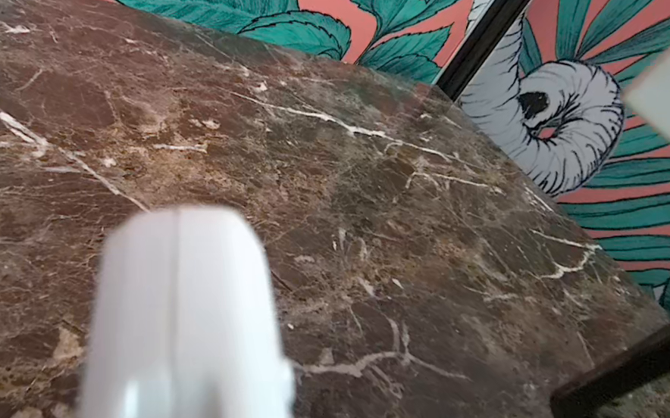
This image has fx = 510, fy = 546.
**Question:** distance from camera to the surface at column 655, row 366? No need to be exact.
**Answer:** 19 centimetres

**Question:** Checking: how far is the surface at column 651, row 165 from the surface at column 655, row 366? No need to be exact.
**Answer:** 56 centimetres

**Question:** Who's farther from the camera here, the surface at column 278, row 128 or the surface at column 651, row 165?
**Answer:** the surface at column 651, row 165

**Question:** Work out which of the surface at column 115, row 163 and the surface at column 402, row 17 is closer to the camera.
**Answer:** the surface at column 115, row 163

